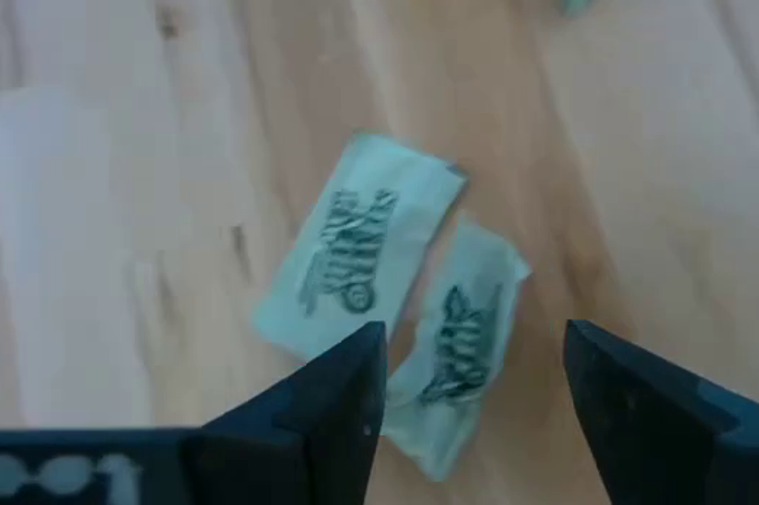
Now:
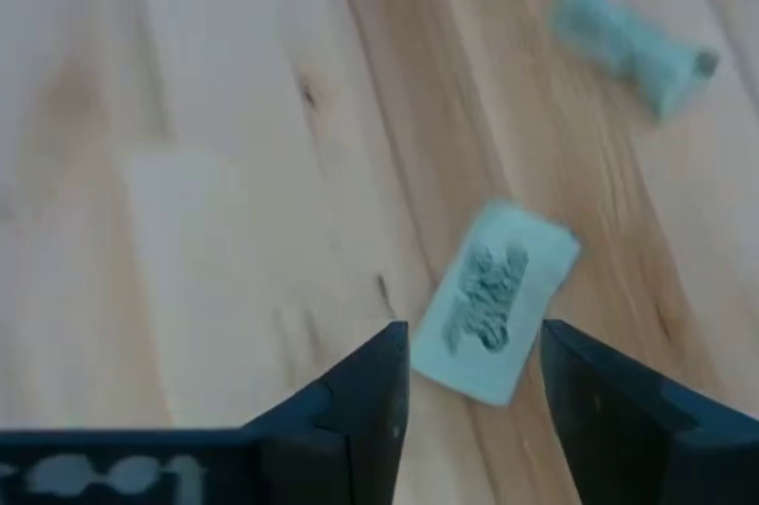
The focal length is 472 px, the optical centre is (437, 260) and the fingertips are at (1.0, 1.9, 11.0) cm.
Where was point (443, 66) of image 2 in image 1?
out of view
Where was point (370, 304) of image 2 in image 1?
[224, 259]
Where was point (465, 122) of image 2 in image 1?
[337, 40]
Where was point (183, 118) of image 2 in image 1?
[40, 59]
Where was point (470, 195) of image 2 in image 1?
[340, 126]
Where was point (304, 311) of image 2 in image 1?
[156, 273]
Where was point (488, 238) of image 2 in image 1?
[353, 178]
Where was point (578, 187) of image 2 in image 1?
[467, 107]
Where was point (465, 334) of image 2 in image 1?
[322, 292]
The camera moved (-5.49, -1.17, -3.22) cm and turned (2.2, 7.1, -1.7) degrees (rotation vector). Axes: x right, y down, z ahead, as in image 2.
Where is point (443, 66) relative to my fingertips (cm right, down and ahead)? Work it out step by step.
Match in image 1: out of view, so can't triangulate
Depth by eye ~ 17.0 cm
Right of the camera = (x - centre x) * depth / focal length = (443 - 437) * 17.0 / 472 = 0.2 cm
Down from the camera = (y - centre y) * depth / focal length = (66 - 260) * 17.0 / 472 = -7.0 cm
Offset = (right, down, depth) - fingertips = (0.2, -7.0, 17.0) - (1.0, 1.9, 11.0) = (-0.8, -8.9, 6.0) cm
Between the fingers? no
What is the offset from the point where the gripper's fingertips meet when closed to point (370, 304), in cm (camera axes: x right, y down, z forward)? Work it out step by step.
Match in image 1: (224, 259)
Lens distortion: small
Corrected for the turn = (224, 259) rotated by (-2.2, -7.1, 1.7) degrees = (149, 270)
Disparity in x = 149 - 370 = -221 px
Pixels from centre = 149 - 437 = -288 px
Depth = (focal length * move right - pixels from centre * move ahead) / disparity = (472 * (-5.49) - (-288) * (-3.22)) / (-221) = (-2591.28 - 927.36) / (-221) = -3518.64 / (-221) = 15.9 cm
Right of the camera = (x - centre x) * depth / focal length = (370 - 437) * 15.9 / 472 = -2.3 cm
Down from the camera = (y - centre y) * depth / focal length = (304 - 260) * 15.9 / 472 = 1.5 cm
Offset = (right, down, depth) - fingertips = (-2.3, 1.5, 15.9) - (1.0, 1.9, 11.0) = (-3.3, -0.4, 4.9) cm
Between the fingers? no
